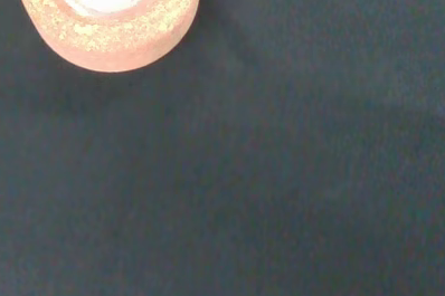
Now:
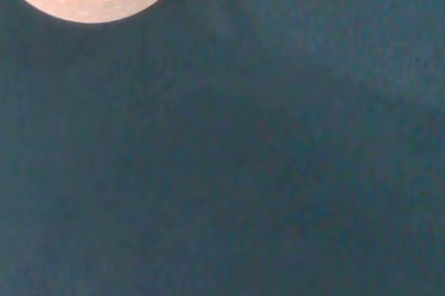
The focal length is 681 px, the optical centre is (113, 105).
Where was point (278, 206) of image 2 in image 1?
[296, 210]
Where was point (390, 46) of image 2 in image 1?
[380, 63]
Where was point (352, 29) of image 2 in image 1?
[345, 52]
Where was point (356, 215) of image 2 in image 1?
[365, 212]
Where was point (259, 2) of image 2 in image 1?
[261, 39]
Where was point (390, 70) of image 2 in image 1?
[382, 84]
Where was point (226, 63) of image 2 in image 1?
[238, 92]
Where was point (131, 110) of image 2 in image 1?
[161, 140]
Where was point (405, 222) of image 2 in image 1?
[410, 215]
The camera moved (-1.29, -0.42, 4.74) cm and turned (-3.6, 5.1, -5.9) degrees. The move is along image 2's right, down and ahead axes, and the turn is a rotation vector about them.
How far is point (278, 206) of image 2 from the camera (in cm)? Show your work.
In image 1: (296, 210)
Lens distortion: small
With the camera's turn undone = (296, 210) rotated by (3.6, -5.1, 5.9) degrees = (222, 180)
Shift in x = 222 - 278 = -56 px
Pixels from centre = 222 - 113 = 109 px
Depth = (focal length · move right - pixels from centre · move ahead) / shift = (681 · (-1.29) - 109 · 4.74) / (-56) = (-878.49 - 516.66) / (-56) = -1395.15 / (-56) = 24.9 cm
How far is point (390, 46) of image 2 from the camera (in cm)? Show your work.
In image 1: (380, 63)
Lens distortion: small
With the camera's turn undone = (380, 63) rotated by (3.6, -5.1, 5.9) degrees = (318, 46)
Shift in x = 318 - 390 = -72 px
Pixels from centre = 318 - 113 = 205 px
Depth = (focal length · move right - pixels from centre · move ahead) / shift = (681 · (-1.29) - 205 · 4.74) / (-72) = (-878.49 - 971.7) / (-72) = -1850.19 / (-72) = 25.7 cm
